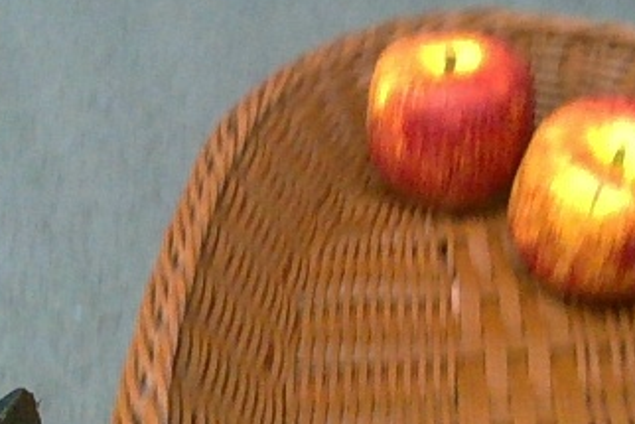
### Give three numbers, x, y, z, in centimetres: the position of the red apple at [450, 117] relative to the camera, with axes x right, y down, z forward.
(6.2, -4.3, 29.4)

